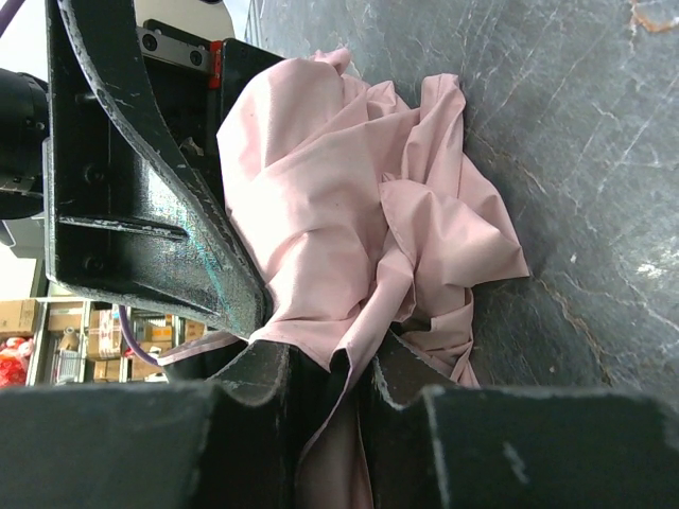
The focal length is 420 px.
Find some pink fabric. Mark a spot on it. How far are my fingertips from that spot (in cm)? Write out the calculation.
Where the fingertips would meet: pixel (331, 305), depth ≈ 14.9 cm
Pink fabric: pixel (371, 225), depth ≈ 12.4 cm
Ahead = object depth - fingertip depth = 12.4 - 14.9 = -2.5 cm
Right of the fingertips ≈ 1.2 cm
Down from the fingertips ≈ -2.7 cm
Straight-line distance = √(ahead² + right² + down²) = √((-2.5)² + 1.2² + (-2.7)²) = 3.9 cm
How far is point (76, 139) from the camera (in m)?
0.131
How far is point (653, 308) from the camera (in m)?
0.084
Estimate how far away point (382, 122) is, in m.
0.133
